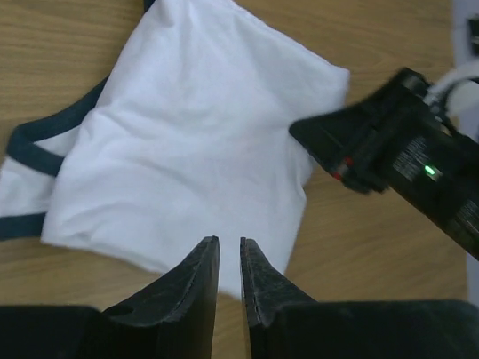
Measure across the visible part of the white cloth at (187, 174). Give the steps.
Real size ~ 24.5 cm
Edges: (154, 271), (245, 9)
Size in pixels = sqrt((245 - 154)**2 + (271 - 9)**2) = 277 px
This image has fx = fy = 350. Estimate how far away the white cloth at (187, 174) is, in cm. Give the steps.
Depth = focal length * real size / size in pixels = 350 * 24.5 / 277 = 31.0 cm
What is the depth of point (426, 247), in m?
0.537
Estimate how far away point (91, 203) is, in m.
0.255
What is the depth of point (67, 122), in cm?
25.5
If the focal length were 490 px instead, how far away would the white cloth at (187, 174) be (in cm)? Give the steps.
Depth = focal length * real size / size in pixels = 490 * 24.5 / 277 = 43.3 cm
